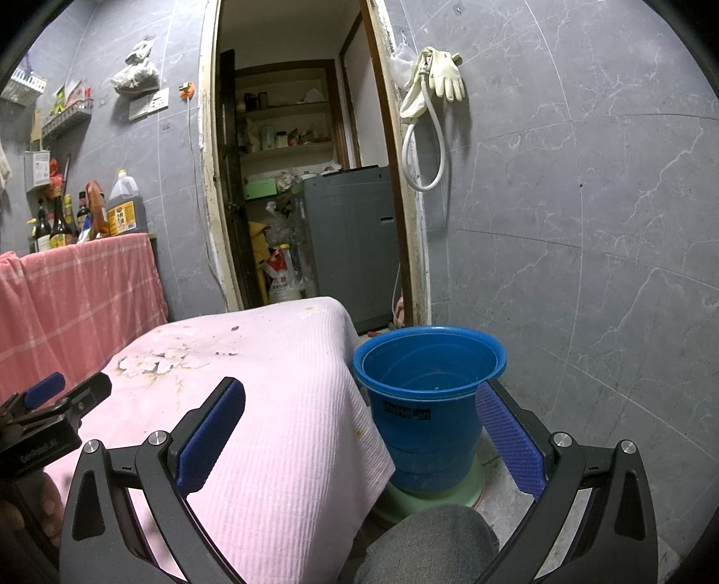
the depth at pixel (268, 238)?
183.6 cm.
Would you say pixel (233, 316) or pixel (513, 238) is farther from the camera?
I'd go with pixel (513, 238).
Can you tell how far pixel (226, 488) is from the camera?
About 15.6 cm.
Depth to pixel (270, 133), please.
185.4 cm.
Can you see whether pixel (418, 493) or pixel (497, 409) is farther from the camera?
pixel (418, 493)
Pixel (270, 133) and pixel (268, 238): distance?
That's roughly 91.2 cm.
